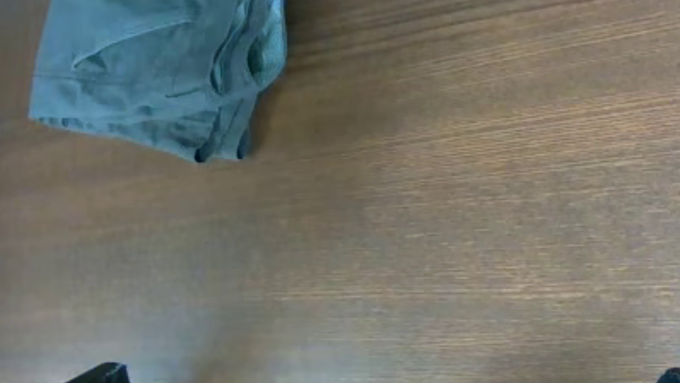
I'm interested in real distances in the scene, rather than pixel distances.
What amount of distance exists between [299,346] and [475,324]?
132 mm

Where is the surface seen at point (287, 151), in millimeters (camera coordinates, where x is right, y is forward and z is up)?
(-38, 430, 31)

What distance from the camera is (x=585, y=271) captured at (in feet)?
1.03

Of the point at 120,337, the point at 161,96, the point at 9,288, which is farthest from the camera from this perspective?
the point at 9,288

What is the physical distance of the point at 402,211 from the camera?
37.7cm

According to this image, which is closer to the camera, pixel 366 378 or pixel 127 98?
pixel 366 378

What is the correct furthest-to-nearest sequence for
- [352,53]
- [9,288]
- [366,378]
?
[9,288] > [352,53] > [366,378]

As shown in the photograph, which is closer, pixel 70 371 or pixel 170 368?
pixel 170 368

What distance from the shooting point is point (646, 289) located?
29.7 cm

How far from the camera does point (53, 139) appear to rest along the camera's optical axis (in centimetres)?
56.8

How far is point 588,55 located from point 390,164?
0.15 metres

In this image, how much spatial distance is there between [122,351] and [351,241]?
0.24 meters

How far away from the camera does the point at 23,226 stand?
1.885 ft

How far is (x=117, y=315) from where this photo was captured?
497mm

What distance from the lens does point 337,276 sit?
0.40 meters

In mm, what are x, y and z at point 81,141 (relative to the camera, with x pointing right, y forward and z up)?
(-243, 548, 48)

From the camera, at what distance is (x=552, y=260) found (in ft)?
1.06

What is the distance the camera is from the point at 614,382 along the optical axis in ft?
0.99

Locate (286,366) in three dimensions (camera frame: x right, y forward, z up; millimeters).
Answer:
(-38, 408, -127)

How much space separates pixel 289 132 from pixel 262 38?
0.07m

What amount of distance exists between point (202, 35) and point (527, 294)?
0.31 metres

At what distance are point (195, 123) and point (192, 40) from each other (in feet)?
0.22

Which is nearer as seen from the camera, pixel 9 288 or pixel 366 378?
pixel 366 378
